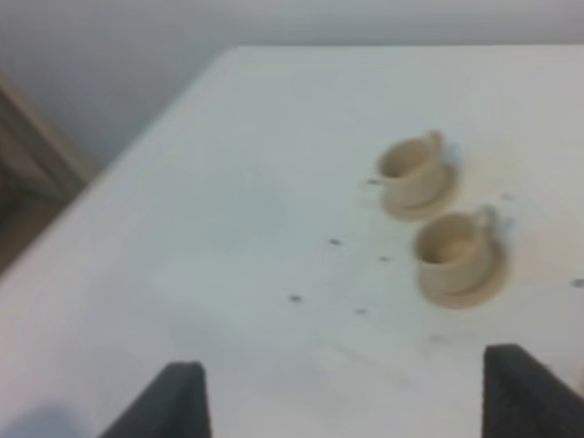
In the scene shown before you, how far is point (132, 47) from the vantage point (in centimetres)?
112.0

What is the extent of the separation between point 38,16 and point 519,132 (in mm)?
902

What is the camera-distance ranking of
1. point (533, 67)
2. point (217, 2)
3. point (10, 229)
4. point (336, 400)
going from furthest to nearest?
point (10, 229)
point (217, 2)
point (533, 67)
point (336, 400)

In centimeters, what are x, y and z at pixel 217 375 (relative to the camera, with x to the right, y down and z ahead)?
(-6.0, 12.7, 57.5)

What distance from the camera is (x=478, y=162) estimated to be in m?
0.609

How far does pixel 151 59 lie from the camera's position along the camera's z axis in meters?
1.118

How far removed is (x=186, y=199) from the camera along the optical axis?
752mm

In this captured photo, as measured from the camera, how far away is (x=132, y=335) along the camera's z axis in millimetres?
647

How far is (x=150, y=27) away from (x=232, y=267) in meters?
0.533

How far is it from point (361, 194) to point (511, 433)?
21.44 inches

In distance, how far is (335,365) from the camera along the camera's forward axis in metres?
0.534

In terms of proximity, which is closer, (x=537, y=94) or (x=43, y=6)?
(x=537, y=94)

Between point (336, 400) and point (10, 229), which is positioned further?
point (10, 229)

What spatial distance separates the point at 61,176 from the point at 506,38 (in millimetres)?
1415

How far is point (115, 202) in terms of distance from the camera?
2.641 feet

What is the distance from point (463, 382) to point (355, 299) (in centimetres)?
11.9

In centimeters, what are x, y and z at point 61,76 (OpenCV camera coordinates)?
(-43.6, -27.1, 134.7)

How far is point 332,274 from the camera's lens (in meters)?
0.594

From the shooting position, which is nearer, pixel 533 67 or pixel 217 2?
pixel 533 67

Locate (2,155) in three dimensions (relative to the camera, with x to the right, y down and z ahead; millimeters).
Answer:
(-788, -173, 1952)

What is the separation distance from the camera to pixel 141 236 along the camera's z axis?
0.740 m

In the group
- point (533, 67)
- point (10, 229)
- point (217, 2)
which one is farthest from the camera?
point (10, 229)

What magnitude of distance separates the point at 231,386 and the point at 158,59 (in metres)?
0.685
